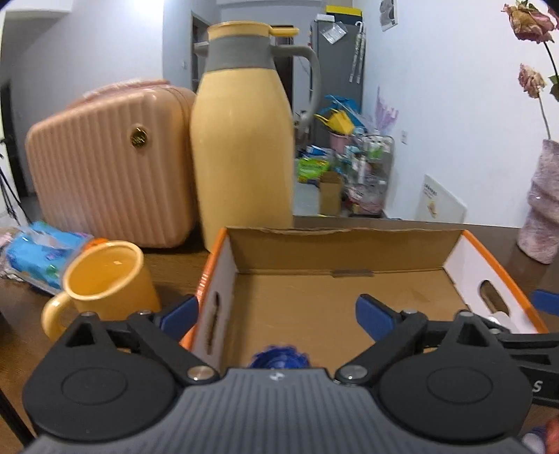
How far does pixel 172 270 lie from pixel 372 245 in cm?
27.2

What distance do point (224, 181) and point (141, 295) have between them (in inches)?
6.56

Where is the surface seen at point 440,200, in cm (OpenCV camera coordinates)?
(80.7, -16.0, 111.2)

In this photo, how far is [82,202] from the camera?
321 mm

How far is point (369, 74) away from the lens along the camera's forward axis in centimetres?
214.3

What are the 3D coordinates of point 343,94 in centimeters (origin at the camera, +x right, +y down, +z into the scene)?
(70.4, -149.9, 247.7)

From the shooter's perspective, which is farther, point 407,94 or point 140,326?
point 407,94

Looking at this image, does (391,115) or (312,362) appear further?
(391,115)

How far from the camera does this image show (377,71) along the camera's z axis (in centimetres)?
190.9

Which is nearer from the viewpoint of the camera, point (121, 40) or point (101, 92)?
point (101, 92)

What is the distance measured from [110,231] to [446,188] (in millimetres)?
1335

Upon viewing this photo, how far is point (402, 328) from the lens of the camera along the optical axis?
8.2 cm

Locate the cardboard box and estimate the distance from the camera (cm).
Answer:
(349,251), 32.2 cm

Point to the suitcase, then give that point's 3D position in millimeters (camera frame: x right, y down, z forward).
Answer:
(104, 168), at (-239, -89, 295)

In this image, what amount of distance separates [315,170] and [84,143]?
2408 mm

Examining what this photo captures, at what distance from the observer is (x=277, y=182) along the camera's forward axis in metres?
0.34

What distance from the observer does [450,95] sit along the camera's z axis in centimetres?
94.5

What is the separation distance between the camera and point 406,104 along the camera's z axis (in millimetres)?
1445

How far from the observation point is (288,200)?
1.213 ft
